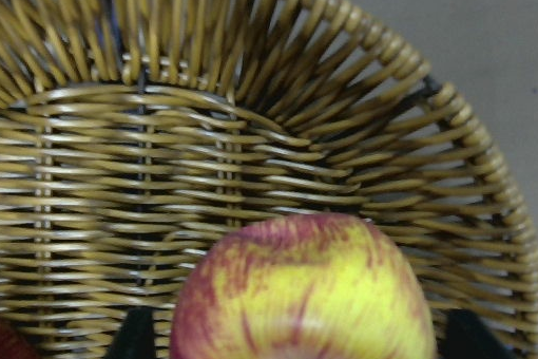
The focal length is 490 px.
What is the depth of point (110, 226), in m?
0.161
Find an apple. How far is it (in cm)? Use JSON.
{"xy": [302, 319], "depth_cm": 10.3}
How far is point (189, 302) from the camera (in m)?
0.117
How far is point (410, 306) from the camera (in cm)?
10.7
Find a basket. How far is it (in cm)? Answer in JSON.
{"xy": [128, 97], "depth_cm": 15.2}
